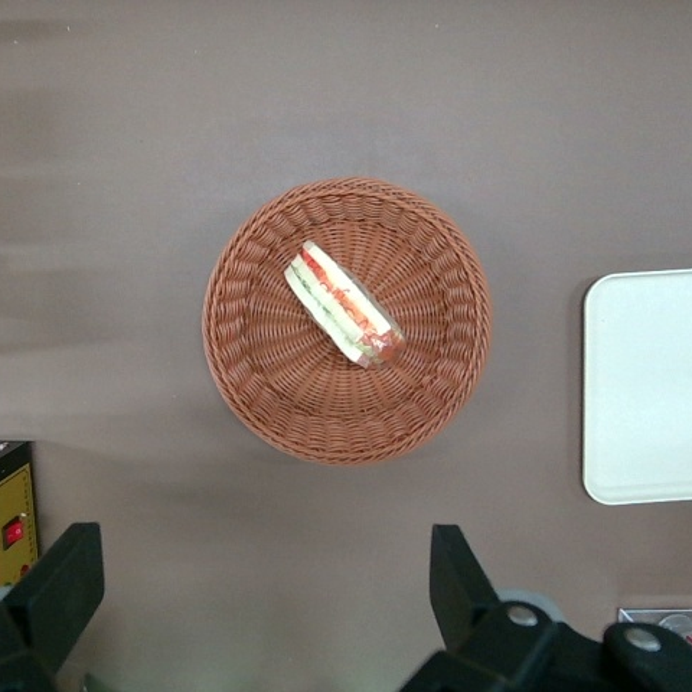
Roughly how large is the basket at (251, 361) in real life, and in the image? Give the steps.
True size ≈ 29.2 cm
Edges: (202, 320), (490, 320)
Apparent size = 490 − 202 = 288 px
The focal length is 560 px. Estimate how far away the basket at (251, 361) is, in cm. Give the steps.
Depth = focal length × true size / apparent size = 560 × 29.2 / 288 = 56.8 cm
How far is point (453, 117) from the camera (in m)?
0.590
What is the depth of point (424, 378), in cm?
61.2
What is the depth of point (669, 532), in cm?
65.6
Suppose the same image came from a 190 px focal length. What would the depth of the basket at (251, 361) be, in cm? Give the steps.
Depth = focal length × true size / apparent size = 190 × 29.2 / 288 = 19.3 cm
